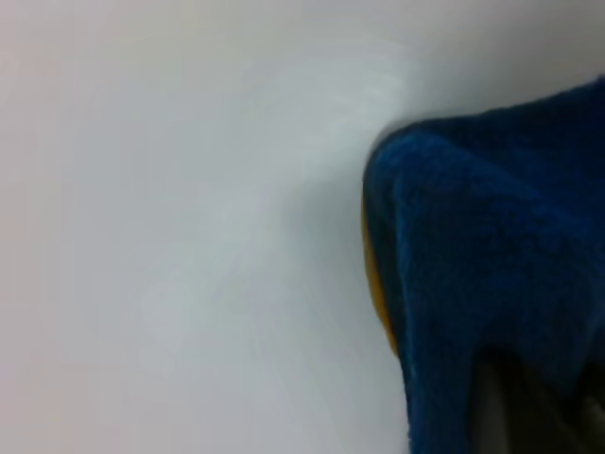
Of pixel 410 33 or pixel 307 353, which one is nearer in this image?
pixel 410 33

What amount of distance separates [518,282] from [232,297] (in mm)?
79

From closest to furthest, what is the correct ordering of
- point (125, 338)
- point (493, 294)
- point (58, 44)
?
point (493, 294), point (58, 44), point (125, 338)

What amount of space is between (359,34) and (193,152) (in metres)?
0.052

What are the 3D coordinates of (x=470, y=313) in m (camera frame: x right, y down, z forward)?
(0.035, 0.017, 0.118)

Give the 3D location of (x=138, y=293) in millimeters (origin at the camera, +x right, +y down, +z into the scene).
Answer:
(-46, 18, 166)

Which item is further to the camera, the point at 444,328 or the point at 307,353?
the point at 307,353

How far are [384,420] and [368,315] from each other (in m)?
0.033

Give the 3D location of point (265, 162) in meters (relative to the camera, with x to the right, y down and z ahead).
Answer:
(-0.008, -0.018, 0.148)

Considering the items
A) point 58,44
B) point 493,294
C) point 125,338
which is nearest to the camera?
point 493,294

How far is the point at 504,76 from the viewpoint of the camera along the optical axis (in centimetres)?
13.6

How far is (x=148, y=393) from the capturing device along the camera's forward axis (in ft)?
0.580

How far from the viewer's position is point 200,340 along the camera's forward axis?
16.9 cm

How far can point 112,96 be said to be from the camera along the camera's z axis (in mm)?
149

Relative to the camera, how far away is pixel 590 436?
108 mm

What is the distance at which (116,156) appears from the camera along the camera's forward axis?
0.154 metres

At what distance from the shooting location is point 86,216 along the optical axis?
0.160 metres

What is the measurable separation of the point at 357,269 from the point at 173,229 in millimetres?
52

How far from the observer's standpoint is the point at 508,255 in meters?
0.117

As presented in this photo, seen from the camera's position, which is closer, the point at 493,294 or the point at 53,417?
the point at 493,294

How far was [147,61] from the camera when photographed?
145mm

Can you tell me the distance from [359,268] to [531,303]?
0.051m
